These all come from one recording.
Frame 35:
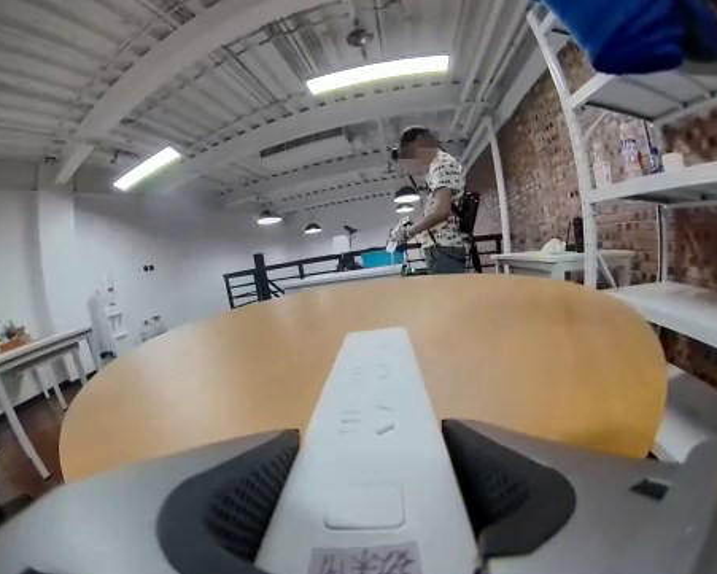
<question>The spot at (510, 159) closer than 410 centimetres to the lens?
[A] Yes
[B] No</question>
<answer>A</answer>
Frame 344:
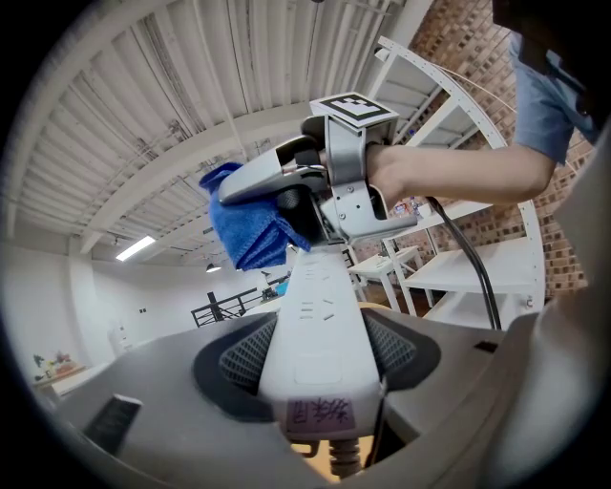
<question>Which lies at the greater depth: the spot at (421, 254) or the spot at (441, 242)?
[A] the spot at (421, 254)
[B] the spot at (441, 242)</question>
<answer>A</answer>
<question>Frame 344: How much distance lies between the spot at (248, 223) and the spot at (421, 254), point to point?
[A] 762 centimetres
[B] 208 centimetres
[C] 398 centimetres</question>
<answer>B</answer>
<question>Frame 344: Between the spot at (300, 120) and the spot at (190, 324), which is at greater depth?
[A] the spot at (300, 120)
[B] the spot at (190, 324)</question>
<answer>B</answer>
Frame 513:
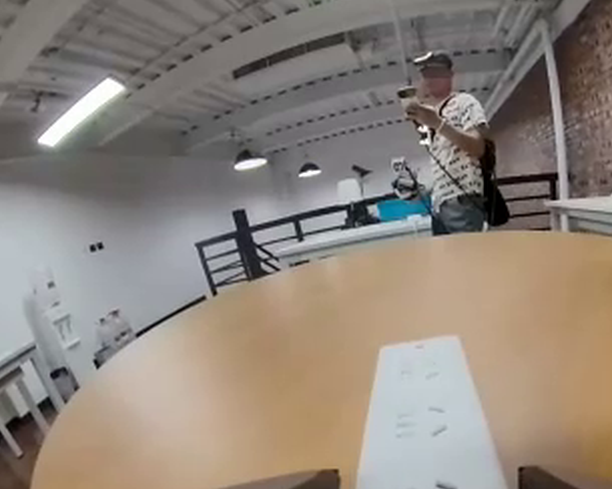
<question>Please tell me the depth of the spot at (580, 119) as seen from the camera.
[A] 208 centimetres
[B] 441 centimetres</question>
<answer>A</answer>
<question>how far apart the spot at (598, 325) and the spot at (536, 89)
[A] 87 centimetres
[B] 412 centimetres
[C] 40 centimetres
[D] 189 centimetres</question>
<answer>B</answer>
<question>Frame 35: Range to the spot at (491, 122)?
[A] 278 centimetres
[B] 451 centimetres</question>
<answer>A</answer>
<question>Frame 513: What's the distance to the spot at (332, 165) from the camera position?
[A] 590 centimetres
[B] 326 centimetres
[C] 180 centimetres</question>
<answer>A</answer>
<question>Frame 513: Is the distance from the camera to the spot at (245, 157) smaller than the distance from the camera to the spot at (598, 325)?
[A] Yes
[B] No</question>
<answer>B</answer>
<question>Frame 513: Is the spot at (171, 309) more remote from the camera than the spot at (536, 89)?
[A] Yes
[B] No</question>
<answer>A</answer>
